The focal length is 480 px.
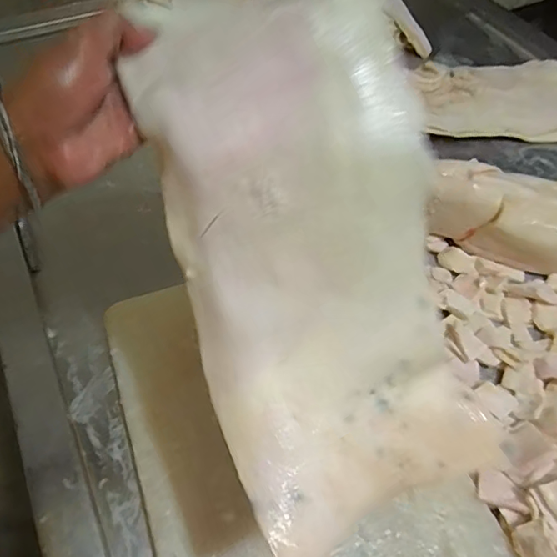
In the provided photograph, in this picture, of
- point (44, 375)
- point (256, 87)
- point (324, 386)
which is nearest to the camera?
point (256, 87)

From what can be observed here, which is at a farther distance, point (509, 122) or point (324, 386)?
point (509, 122)

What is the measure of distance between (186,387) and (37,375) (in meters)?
0.171

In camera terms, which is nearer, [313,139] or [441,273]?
[313,139]

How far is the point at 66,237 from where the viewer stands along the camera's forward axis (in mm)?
608

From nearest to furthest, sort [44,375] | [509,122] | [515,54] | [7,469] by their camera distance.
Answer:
1. [44,375]
2. [509,122]
3. [515,54]
4. [7,469]

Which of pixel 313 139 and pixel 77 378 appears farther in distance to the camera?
pixel 77 378

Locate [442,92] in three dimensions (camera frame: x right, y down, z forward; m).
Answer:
(0.265, -0.303, 0.786)

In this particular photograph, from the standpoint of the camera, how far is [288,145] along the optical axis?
27.3 centimetres

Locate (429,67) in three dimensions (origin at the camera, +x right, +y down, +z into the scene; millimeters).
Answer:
(254, -357, 811)

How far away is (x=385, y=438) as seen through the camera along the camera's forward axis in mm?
343

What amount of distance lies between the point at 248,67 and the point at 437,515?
1.371 ft

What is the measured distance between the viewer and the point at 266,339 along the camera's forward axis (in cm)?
31.5

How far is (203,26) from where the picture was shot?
286mm

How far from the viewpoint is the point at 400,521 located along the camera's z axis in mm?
457

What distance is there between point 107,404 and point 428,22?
3.581 feet

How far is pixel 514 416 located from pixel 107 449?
1.369 feet

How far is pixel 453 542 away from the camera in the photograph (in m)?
0.454

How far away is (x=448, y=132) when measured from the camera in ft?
2.444

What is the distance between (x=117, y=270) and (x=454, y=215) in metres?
0.439

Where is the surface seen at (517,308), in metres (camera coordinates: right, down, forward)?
(0.281, 0.035, 0.595)

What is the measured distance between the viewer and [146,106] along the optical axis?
0.287m

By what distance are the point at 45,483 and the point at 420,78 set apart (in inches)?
30.22
